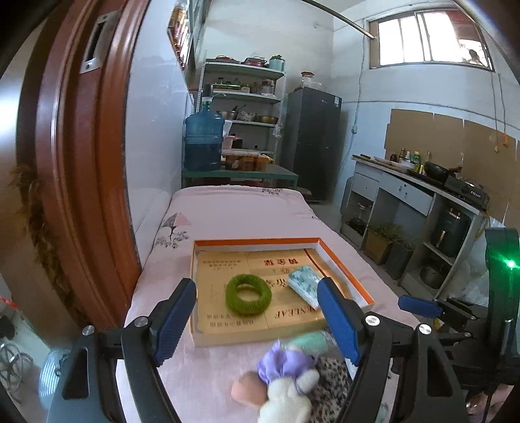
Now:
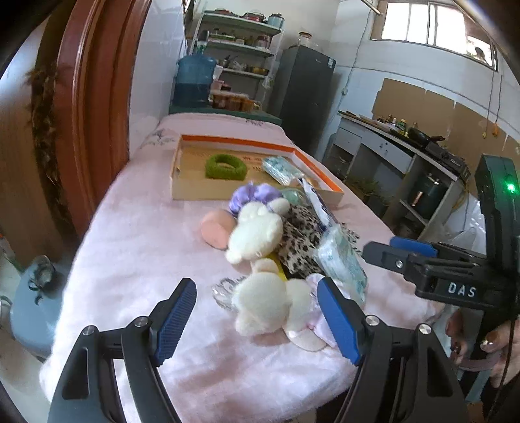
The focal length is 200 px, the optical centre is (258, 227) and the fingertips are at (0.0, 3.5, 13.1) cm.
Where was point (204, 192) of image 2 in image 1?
[229, 340]
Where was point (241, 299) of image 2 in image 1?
out of view
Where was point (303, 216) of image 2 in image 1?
[332, 377]
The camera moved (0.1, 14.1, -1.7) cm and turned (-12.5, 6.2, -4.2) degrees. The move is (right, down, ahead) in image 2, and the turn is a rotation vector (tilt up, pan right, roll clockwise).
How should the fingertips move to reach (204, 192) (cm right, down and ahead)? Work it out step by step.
Same point in image 1: (229, 340)
Lens distortion: too large to triangulate
Depth by eye ≈ 26.9 cm
Right of the camera ≈ -7.4 cm
Down from the camera ≈ -4.8 cm
Offset = (right, down, depth) − fingertips = (-7.4, -4.8, 26.9) − (0.0, 3.5, 13.1) = (-7.4, -8.3, 13.8) cm
Between the fingers? no
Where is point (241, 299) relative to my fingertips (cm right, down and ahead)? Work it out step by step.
Same point in image 1: out of view, so can't triangulate
Depth by eye ≈ 12.8 cm
Right of the camera ≈ -1.1 cm
Down from the camera ≈ 4.8 cm
Offset = (right, down, depth) − fingertips = (-1.1, 4.8, 12.8) − (0.0, 3.5, 13.1) = (-1.1, 1.3, -0.3) cm
Between the fingers? maybe
